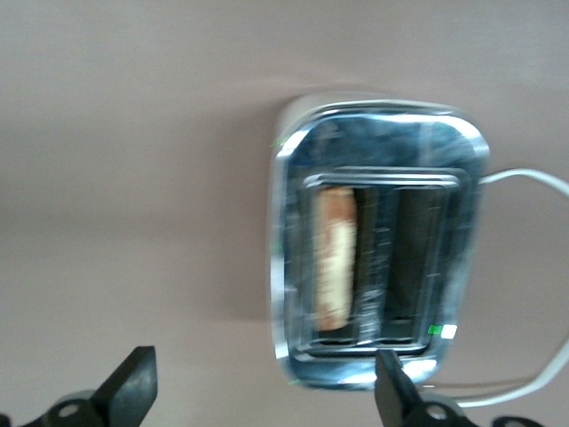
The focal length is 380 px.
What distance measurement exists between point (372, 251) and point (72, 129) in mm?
348

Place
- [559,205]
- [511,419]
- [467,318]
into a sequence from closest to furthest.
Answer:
[511,419] → [559,205] → [467,318]

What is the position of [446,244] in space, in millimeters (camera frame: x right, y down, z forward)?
(125, 24, 284)

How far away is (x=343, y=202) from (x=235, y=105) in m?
0.201

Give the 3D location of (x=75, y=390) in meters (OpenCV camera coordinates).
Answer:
(-0.302, 0.256, 0.542)

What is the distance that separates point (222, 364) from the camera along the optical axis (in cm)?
53.5

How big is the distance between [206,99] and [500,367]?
564 millimetres

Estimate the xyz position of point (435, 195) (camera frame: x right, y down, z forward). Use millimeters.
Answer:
(114, -14, 280)

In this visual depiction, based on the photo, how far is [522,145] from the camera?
17.24 inches

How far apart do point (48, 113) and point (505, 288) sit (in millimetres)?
606

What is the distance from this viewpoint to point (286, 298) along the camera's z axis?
0.300 metres

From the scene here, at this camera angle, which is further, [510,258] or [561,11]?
[510,258]

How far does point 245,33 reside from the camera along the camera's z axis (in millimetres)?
391

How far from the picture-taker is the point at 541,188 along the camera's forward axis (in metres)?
0.457

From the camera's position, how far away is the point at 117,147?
42.6 centimetres

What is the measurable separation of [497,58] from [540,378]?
48.4 centimetres

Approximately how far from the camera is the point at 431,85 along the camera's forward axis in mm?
413

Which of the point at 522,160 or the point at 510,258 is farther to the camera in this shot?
the point at 510,258

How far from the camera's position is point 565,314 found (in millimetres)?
524

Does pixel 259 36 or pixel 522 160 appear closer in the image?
pixel 259 36

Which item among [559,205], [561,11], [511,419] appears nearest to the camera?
[511,419]

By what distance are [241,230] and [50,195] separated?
0.226m

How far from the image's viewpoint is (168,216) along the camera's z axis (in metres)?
0.456
